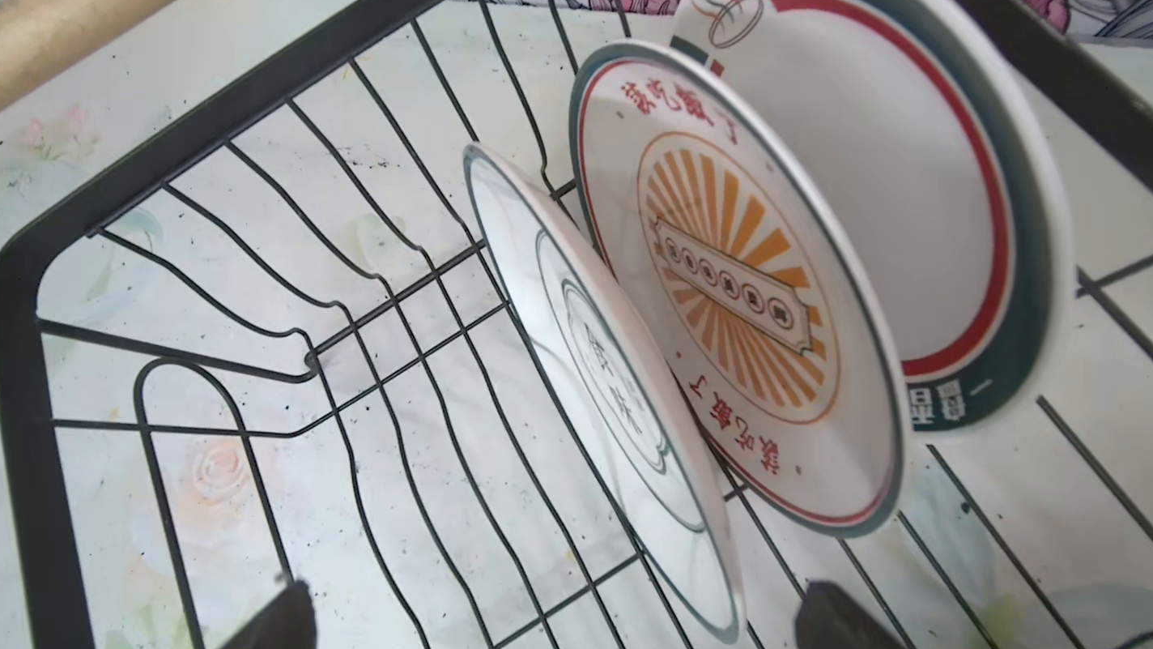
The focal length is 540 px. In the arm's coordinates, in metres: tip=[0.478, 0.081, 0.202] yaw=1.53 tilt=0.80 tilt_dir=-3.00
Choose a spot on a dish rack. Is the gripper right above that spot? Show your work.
Dish rack: at (36, 429)
Where the gripper would land: (624, 534)
Error right in the picture ≈ -0.171 m
Error up in the picture ≈ 0.038 m
Picture right, in the arm's axes = (cos(yaw), sin(yaw)) = (cos(1.53), sin(1.53)) = (0.041, 0.999)
Picture up, in the arm's axes = (-sin(yaw), cos(yaw)) = (-0.999, 0.041)
Move = error right · picture right + error up · picture up = -0.171 · (0.041, 0.999) + 0.038 · (-0.999, 0.041) = (-0.045, -0.169) m
Target = tip + move = (0.478, 0.081) + (-0.045, -0.169) = (0.433, -0.088) m
Length of the move = √((-0.045)² + (-0.169)²) = 0.175 m
Lined up (within 0.02 m)? 0.175 ≥ 0.02, so no
